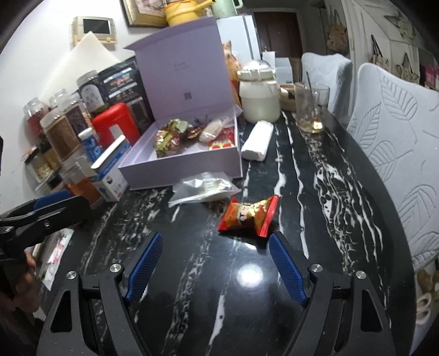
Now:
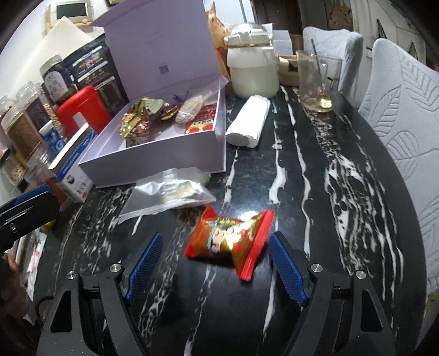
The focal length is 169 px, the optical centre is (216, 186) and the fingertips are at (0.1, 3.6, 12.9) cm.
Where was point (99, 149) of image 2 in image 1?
[134, 158]
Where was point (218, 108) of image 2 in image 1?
[236, 130]
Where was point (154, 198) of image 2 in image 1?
[197, 189]
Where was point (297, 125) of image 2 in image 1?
[294, 144]
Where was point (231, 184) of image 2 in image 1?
[247, 185]
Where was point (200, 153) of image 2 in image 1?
[223, 164]
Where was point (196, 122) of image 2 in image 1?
[217, 141]
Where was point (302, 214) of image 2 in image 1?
[298, 202]
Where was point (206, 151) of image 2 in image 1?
[228, 162]
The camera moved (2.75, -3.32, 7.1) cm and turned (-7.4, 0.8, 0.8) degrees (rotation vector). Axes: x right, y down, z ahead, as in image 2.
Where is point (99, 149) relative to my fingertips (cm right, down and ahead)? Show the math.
Match in image 1: (134, 158)
Lens distortion: too large to triangulate
Estimated depth ~ 24.4 cm
Right of the camera ~ -20.7 cm
Down from the camera ~ -6.6 cm
From the fingertips = (right, down, depth) - fingertips = (-20.7, -6.6, 24.4) - (0.1, 3.6, 12.9) = (-20.8, -10.2, 11.5) cm
If I closed now, would that point be between the fingertips? no
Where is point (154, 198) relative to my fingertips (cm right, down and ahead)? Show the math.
Match in image 1: (197, 189)
Lens distortion: too large to triangulate
Estimated depth ~ 13.8 cm
Right of the camera ~ -5.3 cm
Down from the camera ~ 1.0 cm
From the fingertips = (right, down, depth) - fingertips = (-5.3, 1.0, 13.8) - (0.1, 3.6, 12.9) = (-5.4, -2.6, 0.9) cm
If I closed now, would that point be between the fingertips? no
